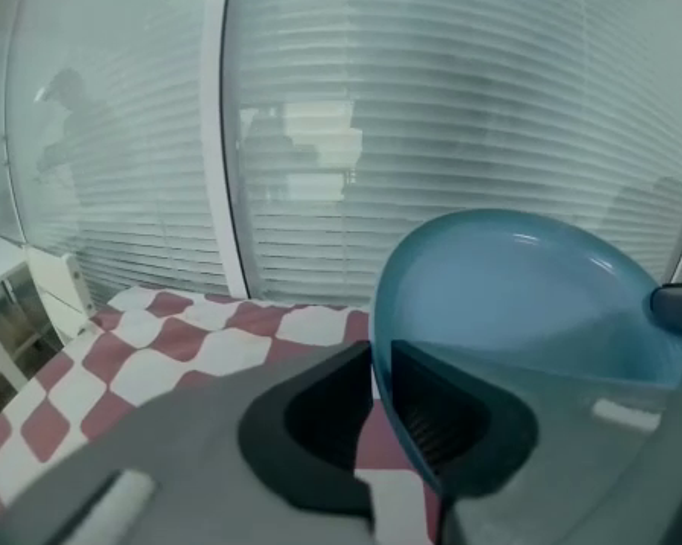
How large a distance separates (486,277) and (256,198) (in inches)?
11.53

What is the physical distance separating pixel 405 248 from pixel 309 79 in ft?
0.783

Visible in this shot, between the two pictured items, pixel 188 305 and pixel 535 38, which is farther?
pixel 188 305

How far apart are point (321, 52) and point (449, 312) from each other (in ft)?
1.007

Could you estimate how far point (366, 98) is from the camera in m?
0.222

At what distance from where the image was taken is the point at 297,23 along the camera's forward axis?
180 millimetres

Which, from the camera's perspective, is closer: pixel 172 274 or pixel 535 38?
pixel 535 38

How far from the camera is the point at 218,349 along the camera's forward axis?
28.8 cm

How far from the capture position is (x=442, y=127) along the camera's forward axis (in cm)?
22.6

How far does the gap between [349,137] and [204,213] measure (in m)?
0.241

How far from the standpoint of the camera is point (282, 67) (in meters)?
0.212

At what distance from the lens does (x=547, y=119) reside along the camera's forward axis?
0.624 ft

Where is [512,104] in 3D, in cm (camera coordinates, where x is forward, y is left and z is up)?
(19.2, -21.6, 21.0)

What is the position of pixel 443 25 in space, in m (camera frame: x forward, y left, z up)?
(0.156, -0.112, 0.289)

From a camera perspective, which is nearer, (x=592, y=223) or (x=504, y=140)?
(x=504, y=140)

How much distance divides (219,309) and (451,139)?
1.350 ft

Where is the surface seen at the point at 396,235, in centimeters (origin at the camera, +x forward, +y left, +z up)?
(30.8, -7.7, 5.1)

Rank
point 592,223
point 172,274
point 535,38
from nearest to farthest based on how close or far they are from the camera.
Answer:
1. point 535,38
2. point 592,223
3. point 172,274

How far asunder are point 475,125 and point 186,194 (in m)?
0.420

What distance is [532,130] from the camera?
0.203 meters

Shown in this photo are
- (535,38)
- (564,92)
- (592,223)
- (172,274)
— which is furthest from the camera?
(172,274)

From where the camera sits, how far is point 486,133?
219 mm

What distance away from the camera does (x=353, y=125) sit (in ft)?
0.791
